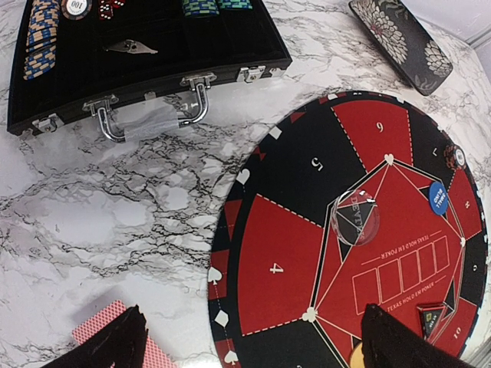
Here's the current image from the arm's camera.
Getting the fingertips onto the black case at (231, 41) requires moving 2 cm left, 13 cm up and 22 cm forward.
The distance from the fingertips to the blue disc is 35 cm.
